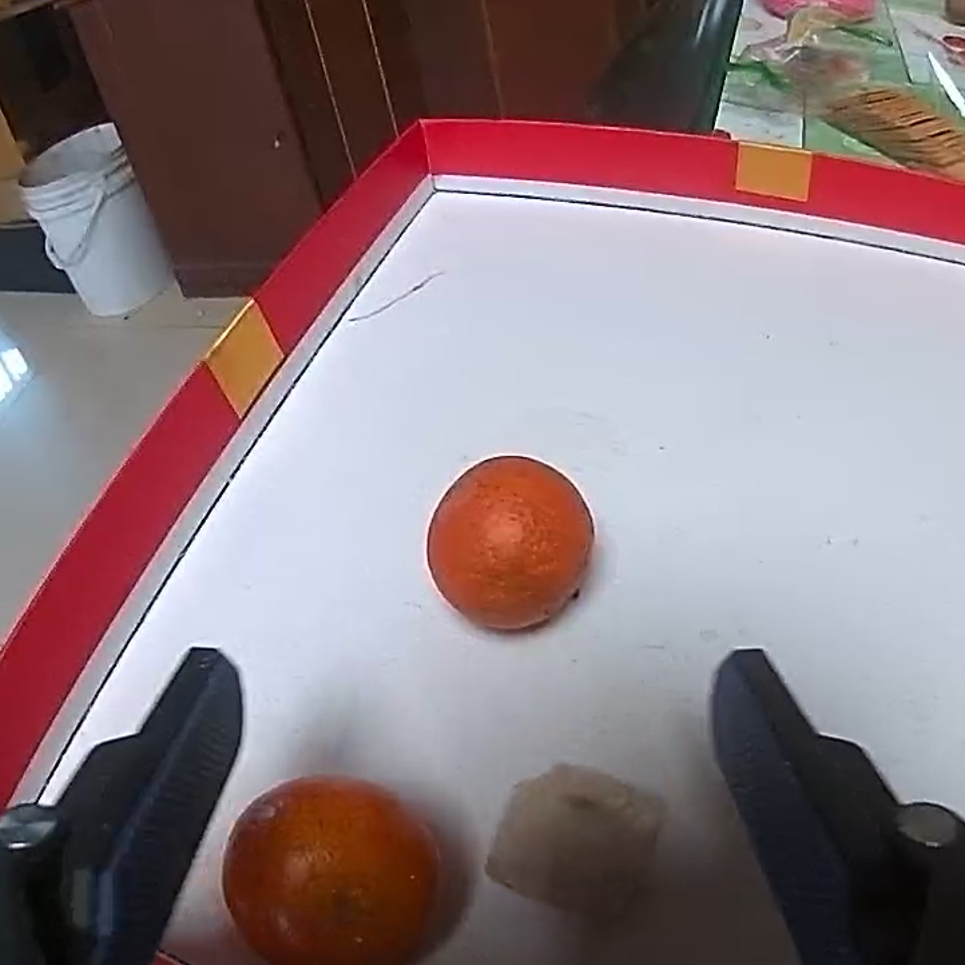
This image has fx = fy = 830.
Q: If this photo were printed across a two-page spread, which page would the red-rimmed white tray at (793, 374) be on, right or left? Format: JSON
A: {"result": "right"}
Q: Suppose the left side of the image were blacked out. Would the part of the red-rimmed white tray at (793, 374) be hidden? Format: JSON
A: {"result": "no"}
